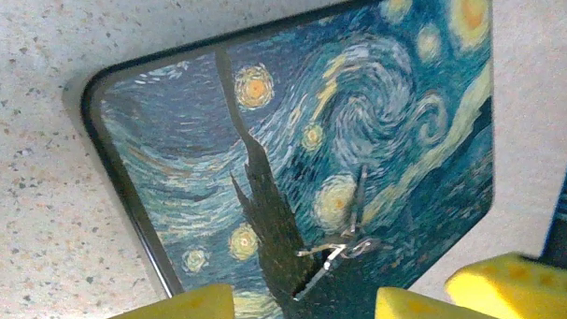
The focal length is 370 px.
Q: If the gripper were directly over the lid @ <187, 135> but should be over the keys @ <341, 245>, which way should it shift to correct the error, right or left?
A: Right.
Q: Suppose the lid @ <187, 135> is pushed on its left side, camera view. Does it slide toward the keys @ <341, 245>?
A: Yes.
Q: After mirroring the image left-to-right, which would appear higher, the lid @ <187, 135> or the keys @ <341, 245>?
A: The lid.
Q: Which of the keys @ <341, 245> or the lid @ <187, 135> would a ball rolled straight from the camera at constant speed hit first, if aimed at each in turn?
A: The lid.
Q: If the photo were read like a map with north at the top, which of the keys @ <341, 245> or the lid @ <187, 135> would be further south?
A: The keys.
